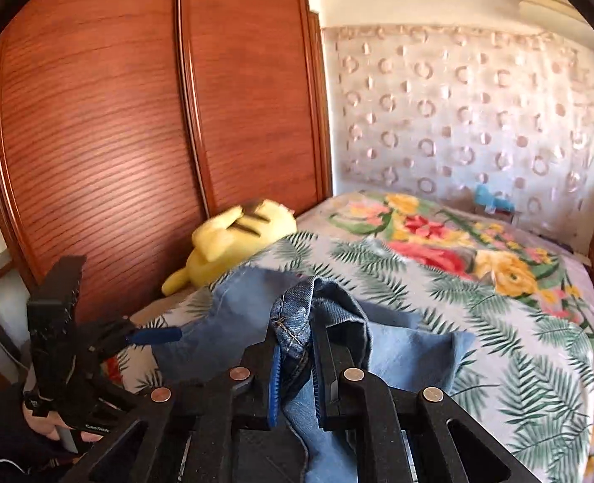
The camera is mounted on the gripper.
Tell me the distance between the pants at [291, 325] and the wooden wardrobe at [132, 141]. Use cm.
I'd say 79cm.

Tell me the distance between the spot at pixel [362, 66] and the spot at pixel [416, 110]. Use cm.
I'd say 55cm.

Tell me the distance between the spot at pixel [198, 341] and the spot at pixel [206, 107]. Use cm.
I'd say 78cm.

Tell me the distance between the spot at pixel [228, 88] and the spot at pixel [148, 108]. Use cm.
I'd say 31cm.

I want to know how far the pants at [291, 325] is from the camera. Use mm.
Roughly 106mm.

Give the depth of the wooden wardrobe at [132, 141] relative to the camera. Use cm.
Approximately 63cm.

